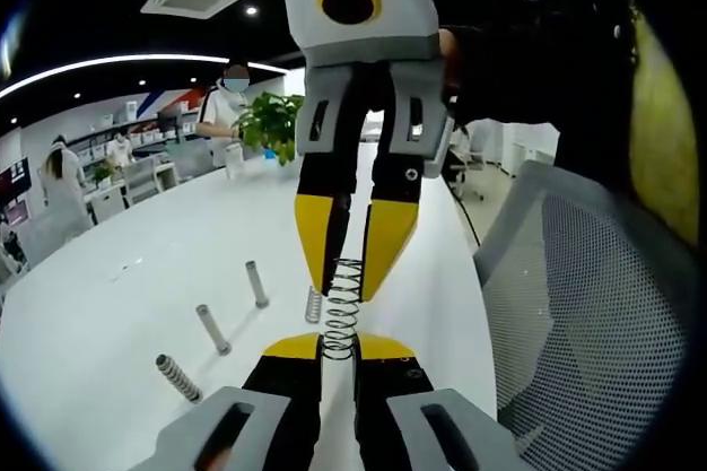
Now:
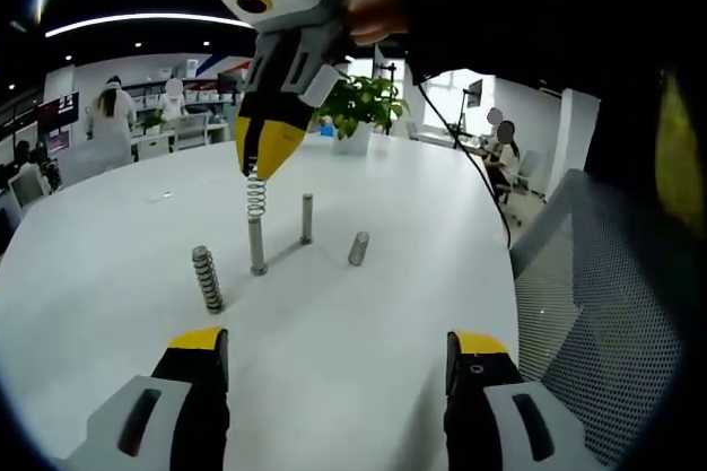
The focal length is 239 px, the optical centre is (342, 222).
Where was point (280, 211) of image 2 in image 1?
[233, 270]
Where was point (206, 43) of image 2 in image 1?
[141, 82]
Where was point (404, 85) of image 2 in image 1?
hidden
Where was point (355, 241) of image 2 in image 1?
[309, 293]
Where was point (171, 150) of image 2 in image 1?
[125, 203]
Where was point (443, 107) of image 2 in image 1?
hidden
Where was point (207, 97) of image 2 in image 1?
[151, 138]
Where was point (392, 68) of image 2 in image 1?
hidden
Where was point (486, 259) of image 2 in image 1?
[450, 275]
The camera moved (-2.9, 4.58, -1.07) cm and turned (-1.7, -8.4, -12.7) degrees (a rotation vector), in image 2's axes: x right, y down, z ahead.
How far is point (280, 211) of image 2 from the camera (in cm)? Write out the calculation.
In image 1: (233, 270)
Lens distortion: too large to triangulate
Depth by eye ≈ 35.7 cm
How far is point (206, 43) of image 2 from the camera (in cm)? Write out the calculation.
In image 1: (141, 82)
Lens distortion: too large to triangulate
Depth by eye ≈ 350.2 cm
